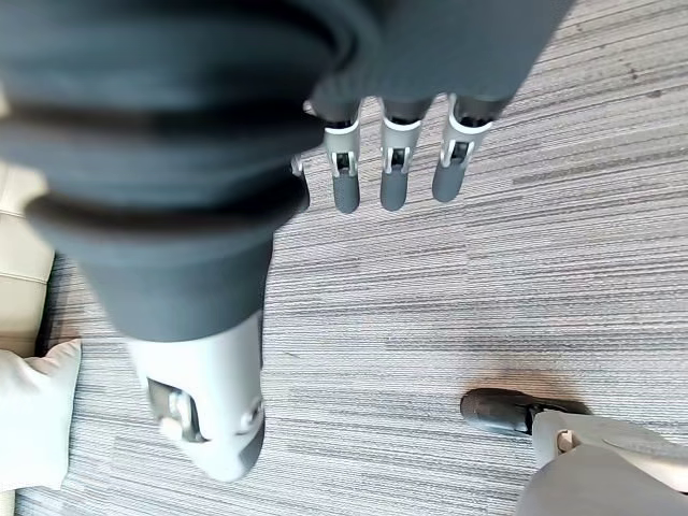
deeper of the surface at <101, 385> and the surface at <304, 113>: surface at <101, 385>
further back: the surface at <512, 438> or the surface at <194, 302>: surface at <512, 438>
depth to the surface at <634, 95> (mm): 544
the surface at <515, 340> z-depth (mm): 553
